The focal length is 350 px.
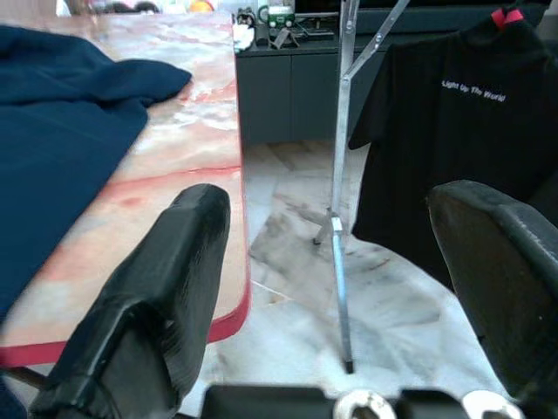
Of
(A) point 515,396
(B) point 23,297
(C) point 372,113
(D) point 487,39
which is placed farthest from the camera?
(C) point 372,113

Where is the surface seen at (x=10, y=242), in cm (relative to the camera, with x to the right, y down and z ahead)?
(-13.7, 1.8, 17.7)

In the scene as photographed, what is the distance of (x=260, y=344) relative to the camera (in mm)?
919

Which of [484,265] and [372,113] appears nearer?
[484,265]

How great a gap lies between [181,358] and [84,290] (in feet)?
0.408

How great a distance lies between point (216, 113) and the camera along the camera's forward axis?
1.083 ft

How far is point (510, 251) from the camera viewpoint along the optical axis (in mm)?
66

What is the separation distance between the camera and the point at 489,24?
0.549 m

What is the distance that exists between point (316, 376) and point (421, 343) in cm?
29.5

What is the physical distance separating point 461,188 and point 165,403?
81mm

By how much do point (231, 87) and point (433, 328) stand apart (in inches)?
34.23

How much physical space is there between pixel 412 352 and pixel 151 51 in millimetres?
892

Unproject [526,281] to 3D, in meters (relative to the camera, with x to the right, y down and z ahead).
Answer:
(0.043, 0.013, 0.062)

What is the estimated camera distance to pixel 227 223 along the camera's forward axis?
0.318 feet

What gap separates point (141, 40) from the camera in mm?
569

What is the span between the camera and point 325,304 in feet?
3.324

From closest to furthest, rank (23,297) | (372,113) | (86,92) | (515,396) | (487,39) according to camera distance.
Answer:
(515,396), (23,297), (86,92), (487,39), (372,113)

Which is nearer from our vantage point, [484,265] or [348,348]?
[484,265]

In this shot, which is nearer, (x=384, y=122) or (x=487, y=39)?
(x=487, y=39)

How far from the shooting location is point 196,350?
0.071m

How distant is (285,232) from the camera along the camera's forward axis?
1245 mm

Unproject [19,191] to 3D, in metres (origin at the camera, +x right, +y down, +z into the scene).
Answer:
(-0.151, -0.008, 0.201)

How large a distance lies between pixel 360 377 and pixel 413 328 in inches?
8.25
